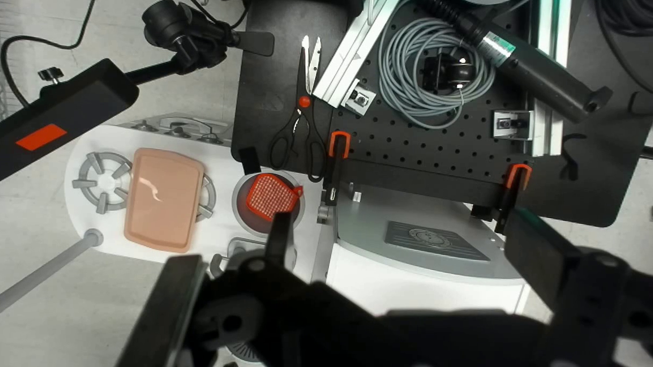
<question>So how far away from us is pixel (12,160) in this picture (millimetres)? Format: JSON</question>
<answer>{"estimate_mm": 332}</answer>
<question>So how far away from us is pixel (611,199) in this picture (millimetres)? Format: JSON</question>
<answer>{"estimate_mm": 597}</answer>
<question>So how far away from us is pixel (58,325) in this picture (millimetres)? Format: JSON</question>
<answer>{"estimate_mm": 1542}</answer>
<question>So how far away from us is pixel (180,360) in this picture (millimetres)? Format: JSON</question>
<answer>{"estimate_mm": 80}</answer>
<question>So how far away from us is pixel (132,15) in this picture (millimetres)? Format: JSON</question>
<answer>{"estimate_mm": 1250}</answer>
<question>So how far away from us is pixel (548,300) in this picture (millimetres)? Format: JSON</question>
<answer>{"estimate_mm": 130}</answer>
